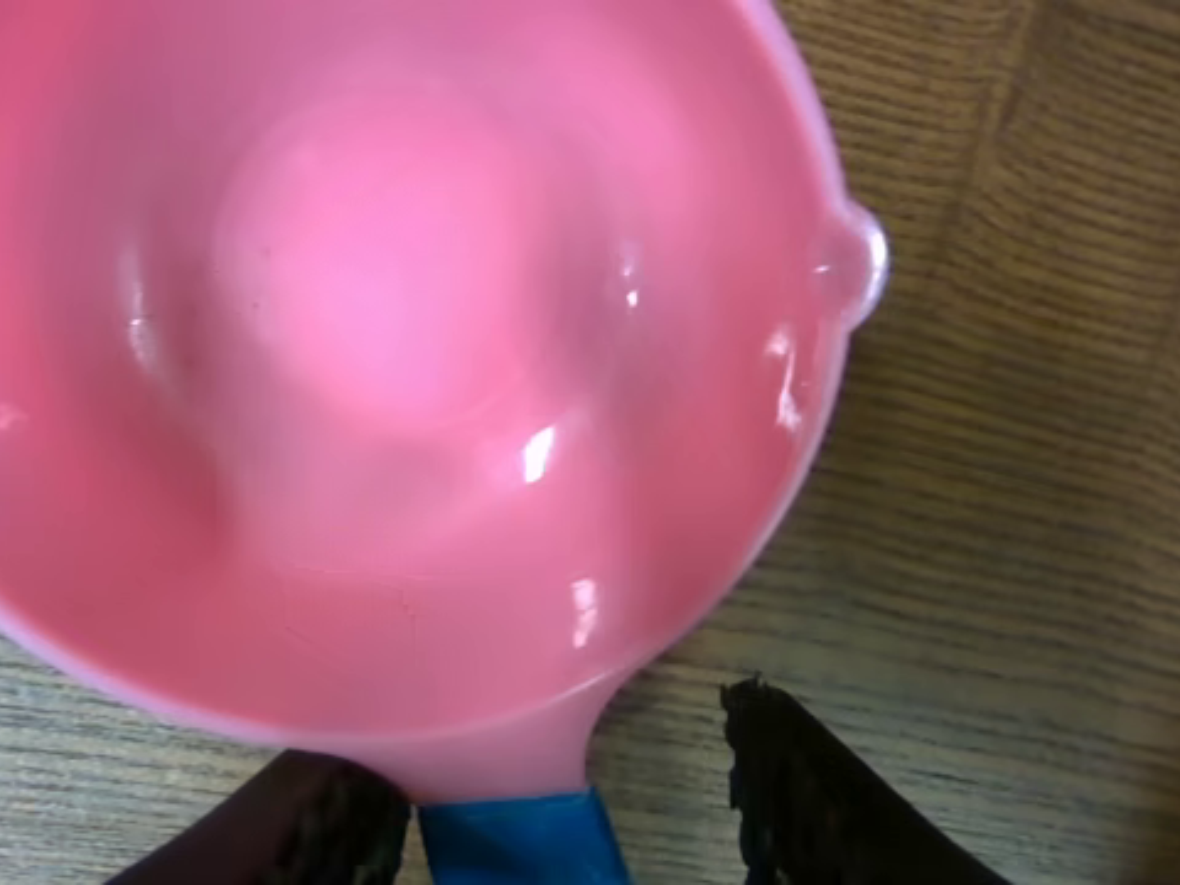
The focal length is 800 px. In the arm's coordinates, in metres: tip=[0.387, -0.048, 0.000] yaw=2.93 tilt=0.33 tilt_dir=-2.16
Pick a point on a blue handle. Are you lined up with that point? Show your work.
Blue handle: at (517, 844)
Where the gripper would land: (578, 728)
Offset right in the picture ≈ -0.008 m
Offset up in the picture ≈ -0.004 m
Picture right, in the arm's axes = (cos(yaw), sin(yaw)) = (cos(2.93), sin(2.93)) = (-0.978, 0.210)
Picture up, in the arm's axes = (-sin(yaw), cos(yaw)) = (-0.210, -0.978)
Move = offset right × picture right + offset up × picture up = -0.008 × (-0.978, 0.210) + (-0.004) × (-0.210, -0.978) = (0.009, 0.002) m
Target = tip + move = (0.387, -0.048) + (0.009, 0.002) = (0.396, -0.046) m
Length of the move = √(0.009² + 0.002²) = 0.009 m
Lined up (within 0.02 m)? 0.009 < 0.02, so yes
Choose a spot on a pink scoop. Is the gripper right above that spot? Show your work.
Pink scoop: at (315, 345)
Where the gripper would land: (578, 728)
Offset right in the picture ≈ -0.029 m
Offset up in the picture ≈ 0.045 m
Picture right, in the arm's axes = (cos(yaw), sin(yaw)) = (cos(2.93), sin(2.93)) = (-0.978, 0.210)
Picture up, in the arm's axes = (-sin(yaw), cos(yaw)) = (-0.210, -0.978)
Move = offset right × picture right + offset up × picture up = -0.029 × (-0.978, 0.210) + 0.045 × (-0.210, -0.978) = (0.019, -0.050) m
Target = tip + move = (0.387, -0.048) + (0.019, -0.050) = (0.406, -0.098) m
Length of the move = √(0.019² + (-0.050)²) = 0.053 m
Lined up (within 0.02 m)? 0.053 ≥ 0.02, so no
